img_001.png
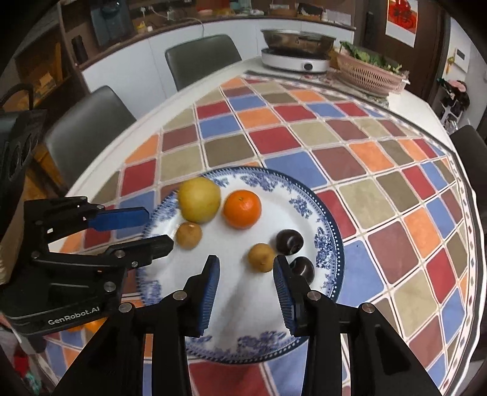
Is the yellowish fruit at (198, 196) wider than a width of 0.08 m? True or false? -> false
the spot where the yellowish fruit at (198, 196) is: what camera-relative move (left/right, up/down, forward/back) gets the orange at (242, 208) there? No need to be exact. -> left: 0.04 m; up: 0.01 m; back: 0.00 m
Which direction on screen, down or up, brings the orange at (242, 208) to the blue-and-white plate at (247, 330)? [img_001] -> down
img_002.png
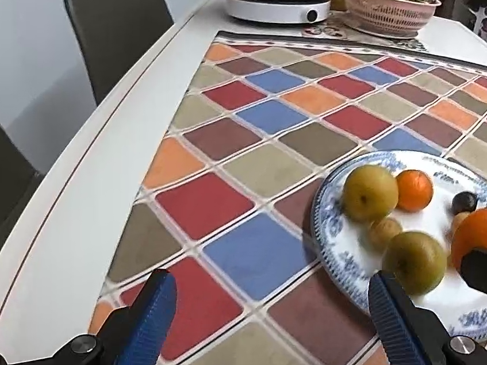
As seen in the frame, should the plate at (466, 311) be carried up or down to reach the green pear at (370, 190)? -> up
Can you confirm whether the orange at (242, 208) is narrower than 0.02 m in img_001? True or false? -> false
